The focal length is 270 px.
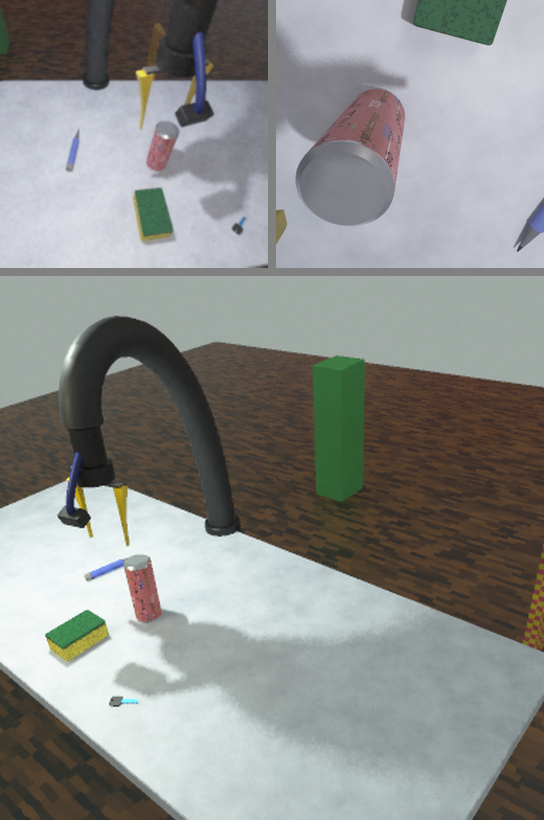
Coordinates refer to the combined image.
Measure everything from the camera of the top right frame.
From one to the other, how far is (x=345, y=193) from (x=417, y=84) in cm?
14.3

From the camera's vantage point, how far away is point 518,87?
25.2 cm

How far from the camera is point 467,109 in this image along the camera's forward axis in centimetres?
26.1

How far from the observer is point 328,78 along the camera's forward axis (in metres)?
0.254

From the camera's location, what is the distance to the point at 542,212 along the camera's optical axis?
0.288m

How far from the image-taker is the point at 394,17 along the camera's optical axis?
233 mm

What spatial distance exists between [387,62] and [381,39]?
0.021 m

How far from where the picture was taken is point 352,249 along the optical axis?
33.0cm

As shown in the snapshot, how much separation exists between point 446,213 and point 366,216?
7.06 inches

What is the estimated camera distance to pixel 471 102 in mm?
258

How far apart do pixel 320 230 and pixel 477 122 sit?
0.222 m

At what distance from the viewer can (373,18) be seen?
234 millimetres

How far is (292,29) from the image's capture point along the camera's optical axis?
0.239 metres

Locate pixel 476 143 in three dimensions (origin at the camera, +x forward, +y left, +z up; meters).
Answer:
(0.274, -0.069, -0.010)

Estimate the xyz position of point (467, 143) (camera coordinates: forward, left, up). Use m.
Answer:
(0.274, -0.059, -0.009)

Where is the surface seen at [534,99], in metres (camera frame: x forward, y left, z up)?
(0.256, -0.120, 0.033)
